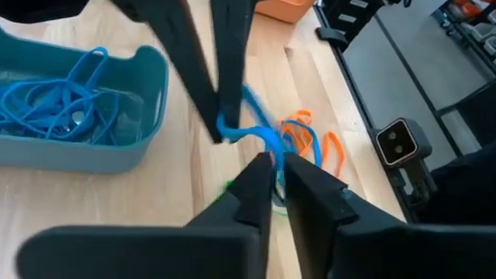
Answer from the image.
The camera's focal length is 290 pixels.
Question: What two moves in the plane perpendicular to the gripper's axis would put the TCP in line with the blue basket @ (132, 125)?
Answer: 0.115m left / 0.038m down

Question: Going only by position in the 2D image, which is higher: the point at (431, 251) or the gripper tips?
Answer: the gripper tips

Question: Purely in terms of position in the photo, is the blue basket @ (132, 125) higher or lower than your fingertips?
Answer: higher

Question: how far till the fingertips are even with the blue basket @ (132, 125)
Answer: approximately 0.144m

